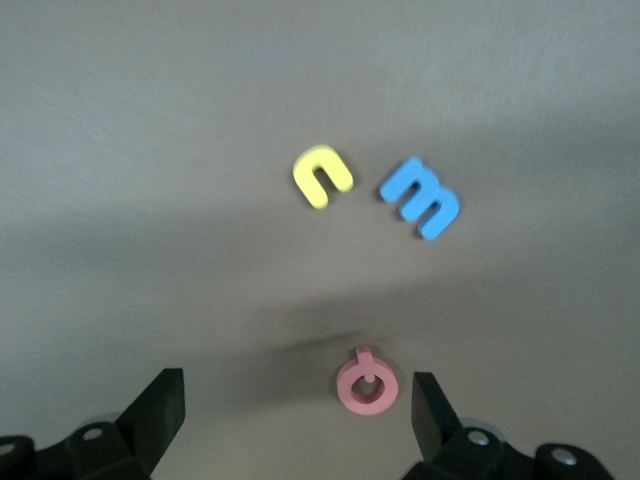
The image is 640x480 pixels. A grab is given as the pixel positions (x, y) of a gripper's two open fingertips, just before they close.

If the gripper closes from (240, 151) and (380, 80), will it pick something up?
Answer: No

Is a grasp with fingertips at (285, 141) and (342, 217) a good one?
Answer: Yes

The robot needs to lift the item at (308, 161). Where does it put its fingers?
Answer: [[284, 202], [360, 146]]

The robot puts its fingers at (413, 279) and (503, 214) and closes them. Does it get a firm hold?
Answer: No

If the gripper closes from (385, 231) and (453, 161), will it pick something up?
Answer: Yes

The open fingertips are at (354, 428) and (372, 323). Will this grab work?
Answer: Yes

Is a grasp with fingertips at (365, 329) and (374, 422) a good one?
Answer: Yes

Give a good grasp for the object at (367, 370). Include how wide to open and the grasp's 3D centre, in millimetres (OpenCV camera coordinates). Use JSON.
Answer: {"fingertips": [[317, 389], [416, 373]], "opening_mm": 55, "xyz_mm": [24, 75, 212]}

